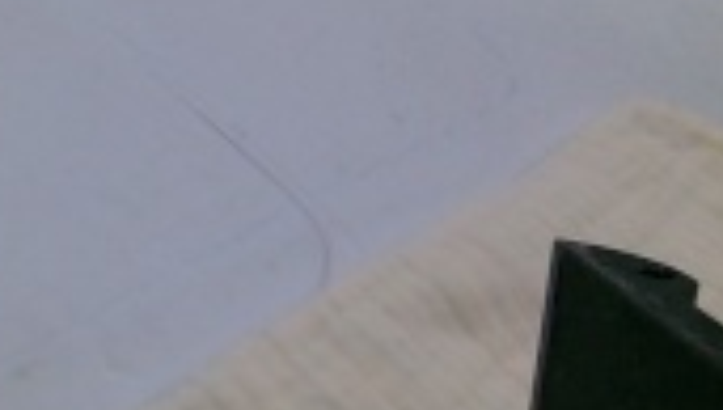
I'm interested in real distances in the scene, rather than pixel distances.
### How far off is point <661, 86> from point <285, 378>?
approx. 232mm

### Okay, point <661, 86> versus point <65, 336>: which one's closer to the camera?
point <65, 336>

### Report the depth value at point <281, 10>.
approx. 322mm

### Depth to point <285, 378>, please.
approx. 202mm

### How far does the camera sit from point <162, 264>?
approx. 213mm

